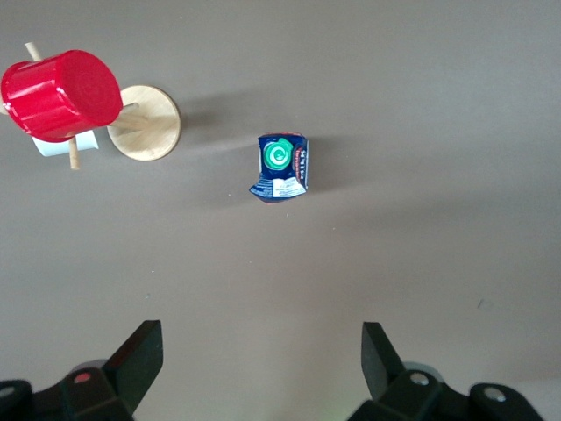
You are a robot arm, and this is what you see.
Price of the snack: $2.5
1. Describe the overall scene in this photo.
A plain grey surface is seen from above, with a small dark blue package near the middle. At the upper left, a shiny red cup hangs on a wooden stand with pegs, with something white partly visible beneath it. Two black gripper fingers reach in from the bottom edge.
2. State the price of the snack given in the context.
The snack's price is $2.5.
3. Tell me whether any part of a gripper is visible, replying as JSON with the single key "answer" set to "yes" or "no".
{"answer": "yes"}
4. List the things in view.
Red cup, wooden stand, white item, blue package, black gripper fingers
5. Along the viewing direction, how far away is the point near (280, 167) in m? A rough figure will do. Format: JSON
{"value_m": 0.40}
